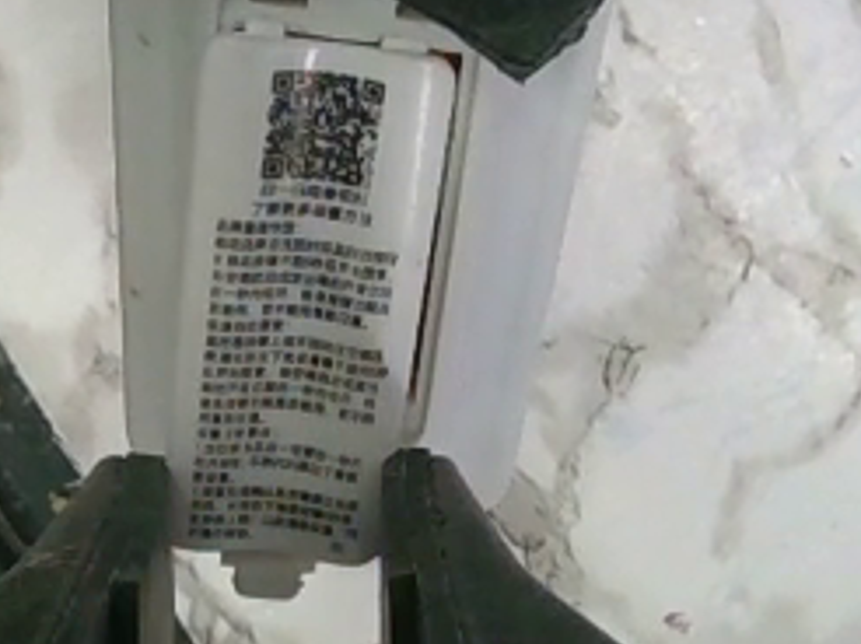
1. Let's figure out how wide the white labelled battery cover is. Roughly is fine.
24 mm
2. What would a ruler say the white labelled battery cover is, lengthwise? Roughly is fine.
54 mm
